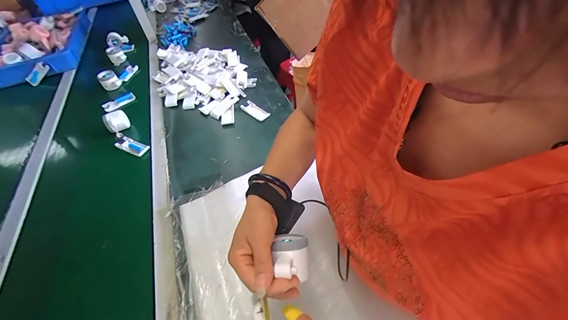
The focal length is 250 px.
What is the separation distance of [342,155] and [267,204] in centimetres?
12.8

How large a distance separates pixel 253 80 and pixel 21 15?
1.27m

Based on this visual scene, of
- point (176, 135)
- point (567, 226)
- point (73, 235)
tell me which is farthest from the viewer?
point (73, 235)

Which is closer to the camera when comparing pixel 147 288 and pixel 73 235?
pixel 73 235

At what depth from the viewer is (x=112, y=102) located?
2.816 feet

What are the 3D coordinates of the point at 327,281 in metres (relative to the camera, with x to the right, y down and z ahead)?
(0.082, 0.229, 0.467)

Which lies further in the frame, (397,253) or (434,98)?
(397,253)

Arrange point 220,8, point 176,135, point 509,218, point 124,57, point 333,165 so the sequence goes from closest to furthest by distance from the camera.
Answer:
1. point 509,218
2. point 333,165
3. point 176,135
4. point 124,57
5. point 220,8

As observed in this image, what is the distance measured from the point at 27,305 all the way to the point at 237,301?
2.905 ft

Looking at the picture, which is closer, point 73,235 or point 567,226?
point 567,226

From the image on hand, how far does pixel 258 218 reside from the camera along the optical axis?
1.076 feet

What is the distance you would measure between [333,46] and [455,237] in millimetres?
200

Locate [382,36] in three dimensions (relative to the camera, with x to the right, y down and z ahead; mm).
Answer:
(90, -112, 227)

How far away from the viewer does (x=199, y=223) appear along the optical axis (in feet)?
1.82

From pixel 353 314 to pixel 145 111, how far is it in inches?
37.28

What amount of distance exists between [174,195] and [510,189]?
624 millimetres

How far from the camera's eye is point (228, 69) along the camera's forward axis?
3.116 feet

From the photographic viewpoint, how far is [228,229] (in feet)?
1.78

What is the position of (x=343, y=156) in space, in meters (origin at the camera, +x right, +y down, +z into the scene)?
(0.068, -0.004, 0.288)

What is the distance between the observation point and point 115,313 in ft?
3.25

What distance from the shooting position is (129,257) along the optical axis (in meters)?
1.05

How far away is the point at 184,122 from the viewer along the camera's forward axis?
2.638 ft

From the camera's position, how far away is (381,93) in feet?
0.76
